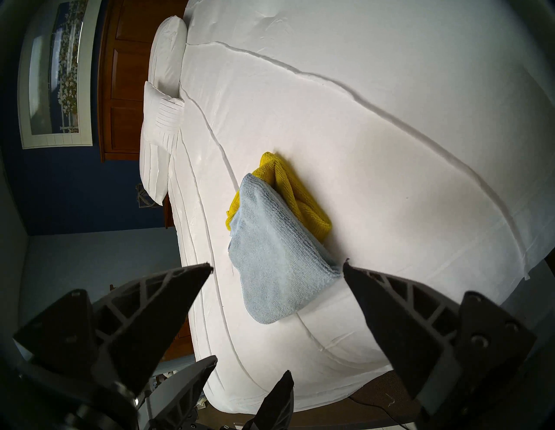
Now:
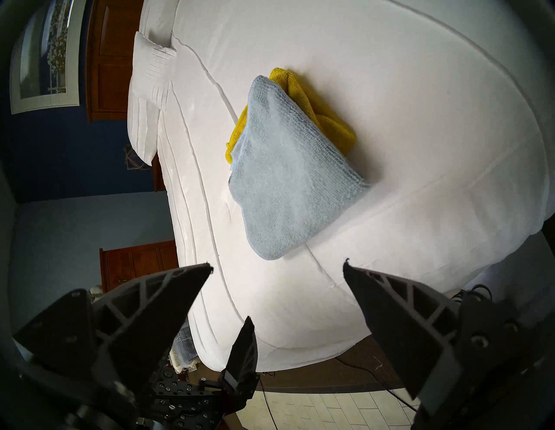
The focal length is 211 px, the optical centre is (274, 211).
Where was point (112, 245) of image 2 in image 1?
[122, 280]
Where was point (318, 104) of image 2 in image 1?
[300, 191]
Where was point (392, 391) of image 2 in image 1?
[404, 425]
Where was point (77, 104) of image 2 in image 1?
[90, 144]
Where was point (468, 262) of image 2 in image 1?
hidden
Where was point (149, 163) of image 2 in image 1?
[160, 203]
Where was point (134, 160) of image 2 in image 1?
[146, 198]
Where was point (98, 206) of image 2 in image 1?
[110, 242]
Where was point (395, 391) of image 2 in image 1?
[407, 425]
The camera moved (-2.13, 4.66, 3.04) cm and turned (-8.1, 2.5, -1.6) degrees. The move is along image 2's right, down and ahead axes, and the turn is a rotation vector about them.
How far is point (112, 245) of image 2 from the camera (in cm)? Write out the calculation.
Match in image 1: (122, 280)
Lens distortion: too large to triangulate
Depth by eye ~ 206.3 cm
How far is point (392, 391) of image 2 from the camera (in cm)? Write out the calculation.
Match in image 1: (404, 425)
Lens distortion: too large to triangulate
Depth by eye ~ 96.3 cm
